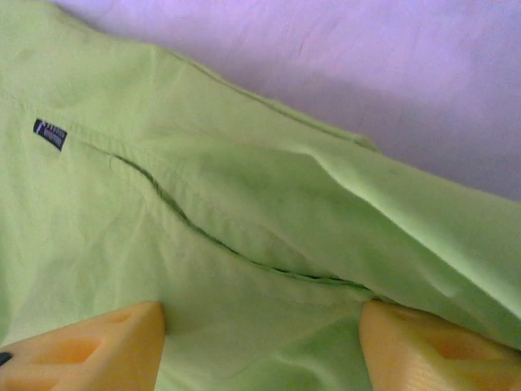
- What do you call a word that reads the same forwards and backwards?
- It is called a palindrome.
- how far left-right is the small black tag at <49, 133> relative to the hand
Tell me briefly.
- It comes to 9.1 centimeters left.
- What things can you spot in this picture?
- Green fabric, small dark tag, two orange gripper fingers, pale purple surface
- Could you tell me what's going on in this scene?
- A piece of light green fabric, possibly a garment, lies on a pale purple surface. It has a long slit-like opening along a seam, with a small dark tag near one end. Two orange gripper fingers reach in from the bottom of the view.
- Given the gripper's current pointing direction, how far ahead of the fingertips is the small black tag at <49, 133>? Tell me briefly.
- That'd be 6.6 centimeters.
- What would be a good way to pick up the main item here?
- Pinch a fold gently and lift slowly
